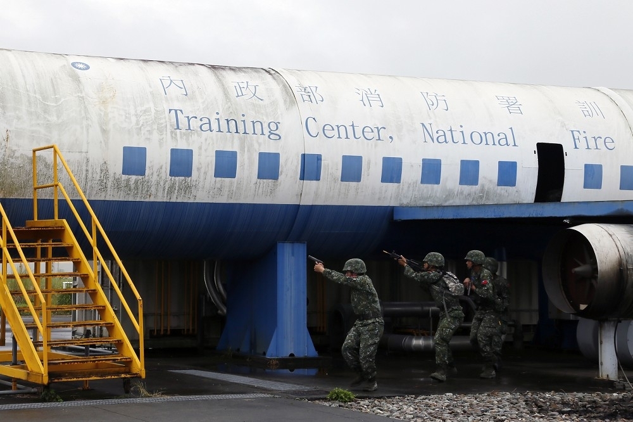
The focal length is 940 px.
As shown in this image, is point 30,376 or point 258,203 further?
point 258,203

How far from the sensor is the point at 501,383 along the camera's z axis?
1449 centimetres

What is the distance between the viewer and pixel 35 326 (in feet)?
39.0

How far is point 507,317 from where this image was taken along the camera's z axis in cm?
1617

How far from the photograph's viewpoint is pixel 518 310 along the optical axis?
22.9 metres

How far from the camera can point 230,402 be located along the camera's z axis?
11562 mm

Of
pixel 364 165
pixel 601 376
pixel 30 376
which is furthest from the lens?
pixel 364 165

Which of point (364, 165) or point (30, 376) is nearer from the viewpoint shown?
point (30, 376)

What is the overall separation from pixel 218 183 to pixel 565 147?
696 centimetres

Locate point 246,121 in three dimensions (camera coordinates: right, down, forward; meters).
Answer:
(-1.21, -1.54, 16.31)

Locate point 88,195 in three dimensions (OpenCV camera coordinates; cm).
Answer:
(-368, -25, 1518)

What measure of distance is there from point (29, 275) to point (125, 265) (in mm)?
8865

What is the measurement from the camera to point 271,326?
17219 mm

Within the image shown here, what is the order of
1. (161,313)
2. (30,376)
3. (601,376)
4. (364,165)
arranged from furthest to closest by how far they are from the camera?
(161,313)
(364,165)
(601,376)
(30,376)

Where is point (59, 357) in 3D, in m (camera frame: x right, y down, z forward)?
(-3.69, 2.11, 13.50)

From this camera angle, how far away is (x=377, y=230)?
17.7m

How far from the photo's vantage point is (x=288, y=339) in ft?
55.6

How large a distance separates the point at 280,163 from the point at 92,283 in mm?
4767

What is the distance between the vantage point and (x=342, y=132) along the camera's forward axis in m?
16.9

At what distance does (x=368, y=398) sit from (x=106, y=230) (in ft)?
19.1

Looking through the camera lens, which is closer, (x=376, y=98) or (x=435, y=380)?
(x=435, y=380)

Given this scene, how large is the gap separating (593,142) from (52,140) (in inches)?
407

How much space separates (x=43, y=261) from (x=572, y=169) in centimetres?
1028
